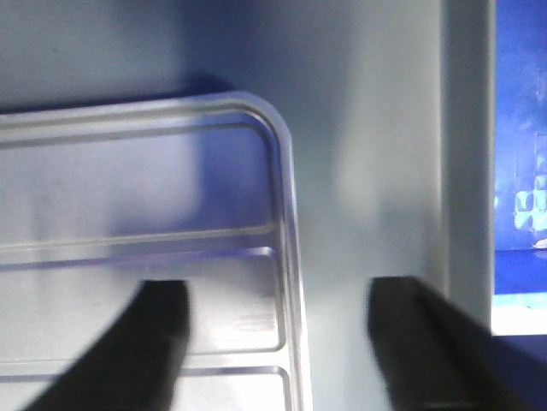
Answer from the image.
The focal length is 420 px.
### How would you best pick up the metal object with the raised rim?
Grip it by its raised rim

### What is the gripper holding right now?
Nothing

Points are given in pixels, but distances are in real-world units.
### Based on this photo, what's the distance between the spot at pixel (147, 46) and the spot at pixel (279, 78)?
4.3 centimeters

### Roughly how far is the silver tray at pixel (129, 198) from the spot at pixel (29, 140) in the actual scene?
3.6 centimeters

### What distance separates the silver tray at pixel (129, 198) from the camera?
13.8 centimeters

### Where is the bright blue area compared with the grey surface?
The bright blue area is to the right of the grey surface, past its raised edge.

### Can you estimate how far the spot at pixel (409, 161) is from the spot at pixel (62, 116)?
11.2 centimeters

